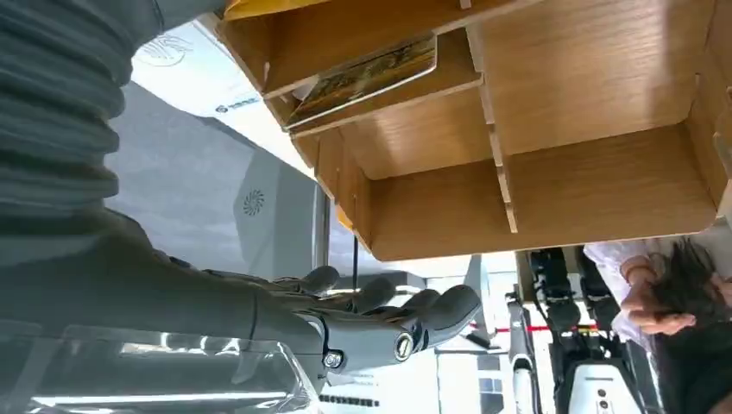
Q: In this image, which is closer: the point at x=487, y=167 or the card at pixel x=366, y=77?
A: card at pixel x=366, y=77
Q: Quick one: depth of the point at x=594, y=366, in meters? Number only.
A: 1.498
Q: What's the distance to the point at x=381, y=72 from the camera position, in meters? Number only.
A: 0.134
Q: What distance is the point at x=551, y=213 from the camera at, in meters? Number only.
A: 0.217
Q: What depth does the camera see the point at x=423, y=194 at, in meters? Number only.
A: 0.256
